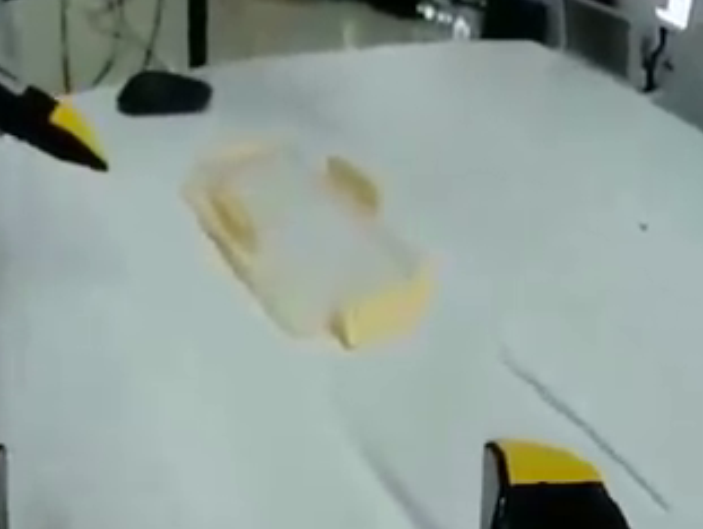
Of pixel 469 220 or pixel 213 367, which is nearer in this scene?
pixel 213 367

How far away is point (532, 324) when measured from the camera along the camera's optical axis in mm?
296

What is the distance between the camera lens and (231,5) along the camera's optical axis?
3.857 meters

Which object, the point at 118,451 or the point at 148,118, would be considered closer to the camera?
the point at 118,451

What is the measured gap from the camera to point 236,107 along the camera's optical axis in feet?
1.549

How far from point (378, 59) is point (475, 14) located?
4.693m

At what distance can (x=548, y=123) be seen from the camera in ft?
1.913

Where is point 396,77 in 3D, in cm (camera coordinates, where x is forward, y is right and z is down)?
(61.8, 6.9, -25.0)

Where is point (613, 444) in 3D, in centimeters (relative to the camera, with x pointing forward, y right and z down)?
(23.2, 15.5, 10.3)

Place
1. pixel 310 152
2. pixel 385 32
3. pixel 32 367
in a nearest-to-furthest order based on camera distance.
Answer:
pixel 32 367
pixel 310 152
pixel 385 32

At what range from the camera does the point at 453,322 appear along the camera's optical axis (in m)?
0.287

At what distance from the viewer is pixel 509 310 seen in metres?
0.302

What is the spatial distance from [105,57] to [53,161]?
0.706 meters

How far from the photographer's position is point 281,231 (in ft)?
1.066

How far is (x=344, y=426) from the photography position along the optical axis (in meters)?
0.223

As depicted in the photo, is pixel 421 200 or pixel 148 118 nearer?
pixel 421 200

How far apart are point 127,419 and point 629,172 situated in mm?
578

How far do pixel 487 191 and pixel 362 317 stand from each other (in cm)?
20.8

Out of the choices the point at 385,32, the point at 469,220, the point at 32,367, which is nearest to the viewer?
the point at 32,367

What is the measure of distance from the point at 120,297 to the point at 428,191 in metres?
0.257

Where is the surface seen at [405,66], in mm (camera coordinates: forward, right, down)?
(669, 91, -289)

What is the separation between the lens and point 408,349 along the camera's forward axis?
0.872 feet

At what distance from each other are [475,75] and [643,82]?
5.278 feet
